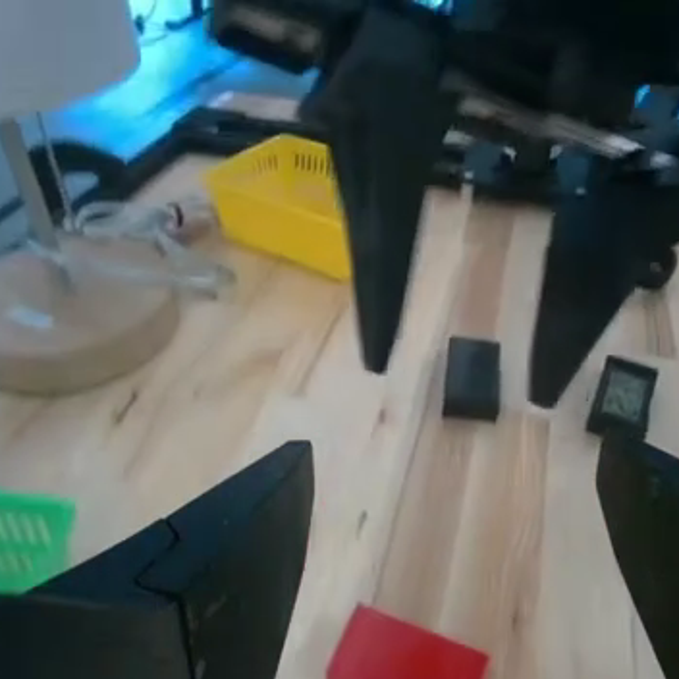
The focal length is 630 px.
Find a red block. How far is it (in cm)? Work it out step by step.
Location: (392, 658)
Edge pixels: (336, 650), (471, 650)
Span in the image = 471 - 336 = 135 px
Physical span ≈ 5.7 cm
Distance from the camera = focal length × physical span / span in the image = 630 × 5.7 / 135 = 26.6 cm
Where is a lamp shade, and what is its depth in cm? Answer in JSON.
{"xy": [10, 56], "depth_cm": 27.8}
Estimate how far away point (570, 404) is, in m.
0.407
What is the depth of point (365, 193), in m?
0.159
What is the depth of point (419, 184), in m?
0.160
